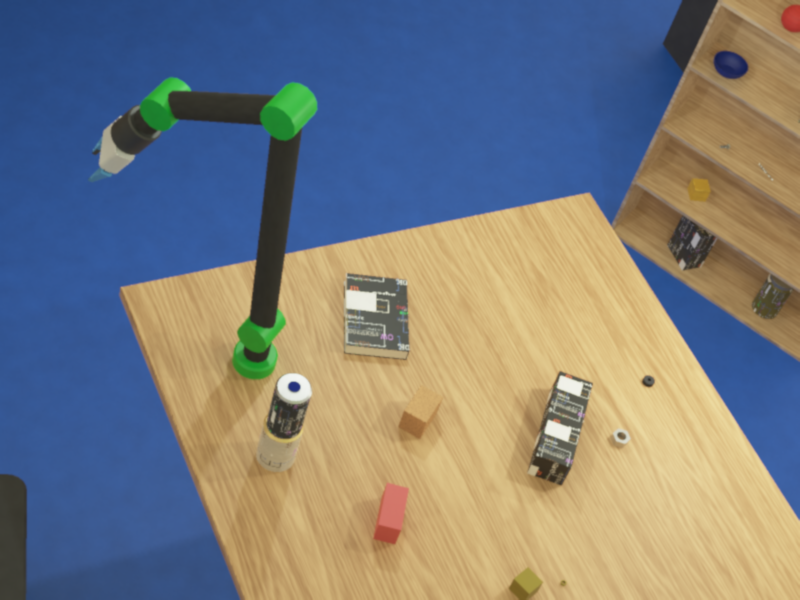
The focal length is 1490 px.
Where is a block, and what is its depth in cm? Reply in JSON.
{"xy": [391, 513], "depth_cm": 272.5}
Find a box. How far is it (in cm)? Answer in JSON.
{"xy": [560, 428], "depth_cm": 290.8}
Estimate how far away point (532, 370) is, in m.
3.070
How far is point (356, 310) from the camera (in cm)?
303.5
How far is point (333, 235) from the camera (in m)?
4.345
